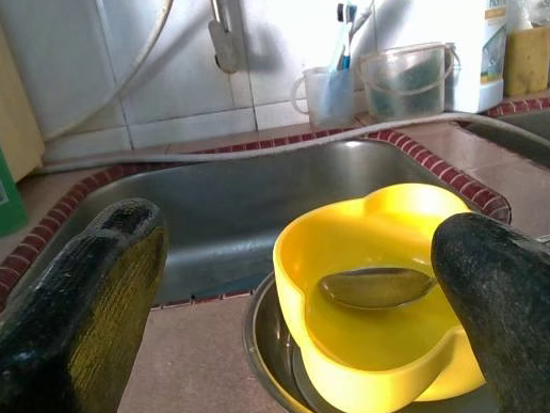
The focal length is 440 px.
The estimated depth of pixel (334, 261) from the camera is 23.4 cm.
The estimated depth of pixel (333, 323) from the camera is 20.4 cm.
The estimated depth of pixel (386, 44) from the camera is 63.7 cm.
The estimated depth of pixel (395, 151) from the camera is 53.6 cm.
